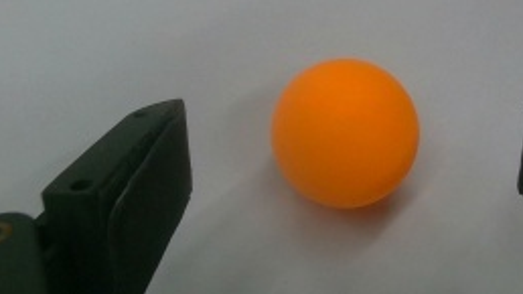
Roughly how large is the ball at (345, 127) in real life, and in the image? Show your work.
True size ≈ 3.9 cm
Edges: (345, 59), (345, 209)
Size in the image = 209 − 59 = 150 px
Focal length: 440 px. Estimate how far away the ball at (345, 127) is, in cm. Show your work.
Distance = focal length × true size / size in the image = 440 × 3.9 / 150 = 11.4 cm
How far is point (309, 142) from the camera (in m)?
0.107
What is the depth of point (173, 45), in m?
0.159
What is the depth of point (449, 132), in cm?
15.1
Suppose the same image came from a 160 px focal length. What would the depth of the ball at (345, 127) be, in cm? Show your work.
Distance = focal length × true size / size in the image = 160 × 3.9 / 150 = 4.2 cm
